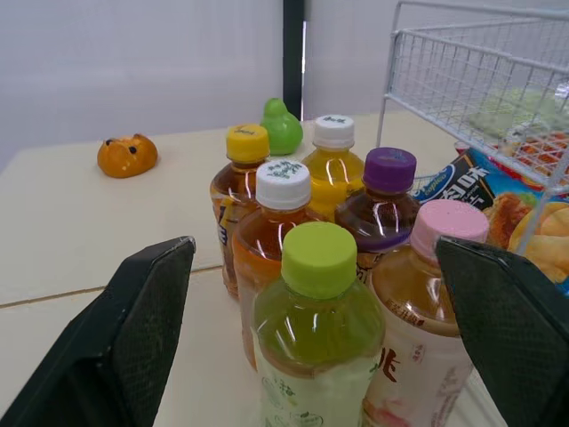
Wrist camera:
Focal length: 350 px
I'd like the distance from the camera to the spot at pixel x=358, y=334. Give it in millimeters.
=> Looks like 142 mm.
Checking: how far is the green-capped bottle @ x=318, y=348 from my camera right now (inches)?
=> Depth: 5.5 in.
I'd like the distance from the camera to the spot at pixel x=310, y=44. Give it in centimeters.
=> Its depth is about 75.4 cm.
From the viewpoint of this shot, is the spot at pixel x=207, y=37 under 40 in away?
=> yes
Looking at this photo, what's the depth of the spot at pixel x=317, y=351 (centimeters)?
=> I'd say 13.9 cm.
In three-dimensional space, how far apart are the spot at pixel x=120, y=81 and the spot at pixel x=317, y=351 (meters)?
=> roughly 0.717 m
